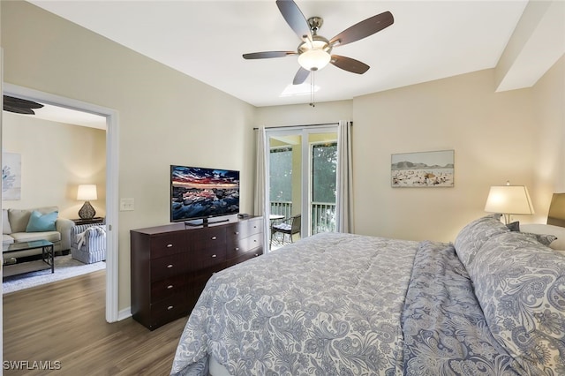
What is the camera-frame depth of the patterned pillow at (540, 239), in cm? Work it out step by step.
Edges: (521, 232), (555, 236)
True size across the view: about 20.6 cm
Size in pixels = sqrt((555 - 521)^2 + (236 - 232)^2) = 34 px
Focal length: about 250 px
Depth = focal length * true size / size in pixels = 250 * 20.6 / 34 = 151.5 cm
